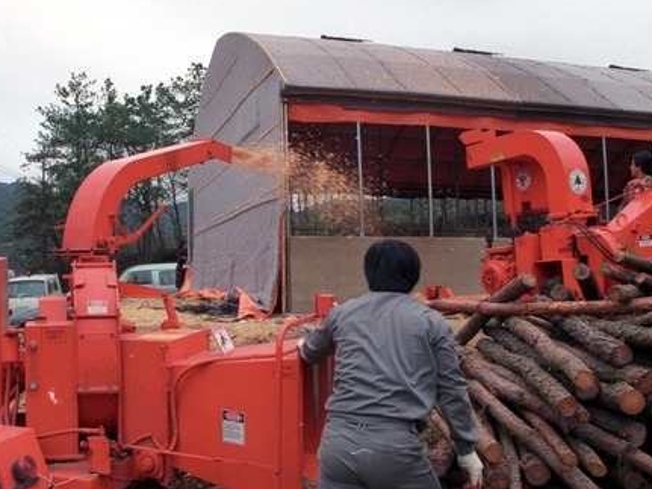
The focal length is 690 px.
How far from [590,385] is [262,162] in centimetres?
897

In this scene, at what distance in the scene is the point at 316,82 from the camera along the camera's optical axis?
1224cm

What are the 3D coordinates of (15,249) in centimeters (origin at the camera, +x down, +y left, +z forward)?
(23, 1558, 3406)

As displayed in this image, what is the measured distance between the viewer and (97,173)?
4.83 m

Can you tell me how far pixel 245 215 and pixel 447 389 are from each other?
472 inches

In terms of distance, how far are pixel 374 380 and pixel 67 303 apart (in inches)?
88.1

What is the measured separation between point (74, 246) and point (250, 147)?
9.78 metres

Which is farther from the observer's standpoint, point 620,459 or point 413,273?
point 620,459

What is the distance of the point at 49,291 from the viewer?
51.7ft

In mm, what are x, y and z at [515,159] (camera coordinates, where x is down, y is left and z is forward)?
(-957, -2128, 7921)

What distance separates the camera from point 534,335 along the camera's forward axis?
5.24m

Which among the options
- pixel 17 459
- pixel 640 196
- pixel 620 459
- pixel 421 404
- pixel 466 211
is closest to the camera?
pixel 421 404

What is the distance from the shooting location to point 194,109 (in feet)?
116

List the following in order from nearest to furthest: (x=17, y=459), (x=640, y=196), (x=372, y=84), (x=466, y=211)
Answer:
(x=17, y=459), (x=640, y=196), (x=372, y=84), (x=466, y=211)

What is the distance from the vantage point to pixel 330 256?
39.7ft

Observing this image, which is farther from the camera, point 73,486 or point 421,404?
point 73,486

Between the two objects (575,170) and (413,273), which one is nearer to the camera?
(413,273)

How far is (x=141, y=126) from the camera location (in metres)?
34.1

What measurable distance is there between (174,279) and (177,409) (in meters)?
14.6

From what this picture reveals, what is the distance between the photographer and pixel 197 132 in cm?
2088

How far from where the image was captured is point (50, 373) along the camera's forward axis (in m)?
4.06

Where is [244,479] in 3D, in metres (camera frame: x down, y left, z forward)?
(1.29, 0.45, 3.81)

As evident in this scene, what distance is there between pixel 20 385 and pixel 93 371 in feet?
2.36
